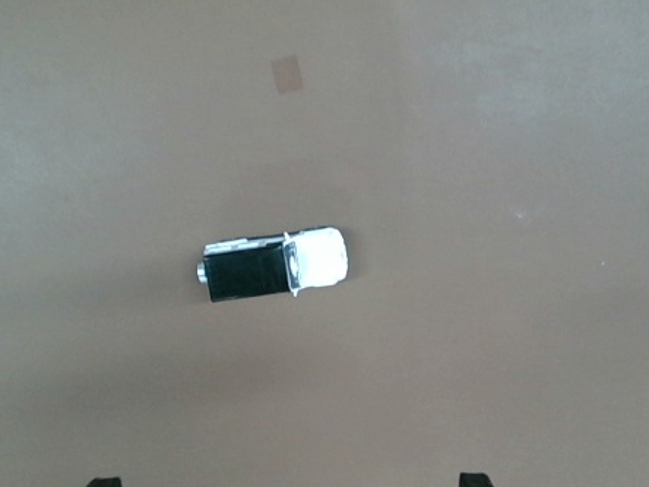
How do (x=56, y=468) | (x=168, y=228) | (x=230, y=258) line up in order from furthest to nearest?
(x=56, y=468) > (x=168, y=228) > (x=230, y=258)

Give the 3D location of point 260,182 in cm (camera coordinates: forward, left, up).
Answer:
(52.2, 5.8, 5.5)

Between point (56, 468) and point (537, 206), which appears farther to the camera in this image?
point (56, 468)

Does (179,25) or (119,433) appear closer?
(179,25)

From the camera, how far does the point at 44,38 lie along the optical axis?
0.507m

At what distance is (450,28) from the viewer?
49.5cm

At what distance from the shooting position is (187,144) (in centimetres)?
51.8

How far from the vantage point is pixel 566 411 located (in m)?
0.544

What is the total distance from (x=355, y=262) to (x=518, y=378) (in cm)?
19.5

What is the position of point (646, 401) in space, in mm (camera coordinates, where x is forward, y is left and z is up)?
(539, -315, -154)

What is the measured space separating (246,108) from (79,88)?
150 millimetres

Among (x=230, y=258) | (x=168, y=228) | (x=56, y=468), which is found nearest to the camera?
(x=230, y=258)

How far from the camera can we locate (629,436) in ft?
1.790

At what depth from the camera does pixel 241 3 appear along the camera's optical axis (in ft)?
1.634

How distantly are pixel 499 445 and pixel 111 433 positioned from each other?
390 millimetres

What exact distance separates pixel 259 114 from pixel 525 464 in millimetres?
427

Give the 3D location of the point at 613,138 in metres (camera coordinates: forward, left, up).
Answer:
(0.504, -0.257, 0.093)

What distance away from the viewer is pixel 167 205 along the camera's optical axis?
52.8 centimetres

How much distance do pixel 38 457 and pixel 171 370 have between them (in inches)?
6.77

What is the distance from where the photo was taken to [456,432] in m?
0.551

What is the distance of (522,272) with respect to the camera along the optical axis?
0.525m

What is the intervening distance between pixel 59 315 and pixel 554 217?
1.567 ft
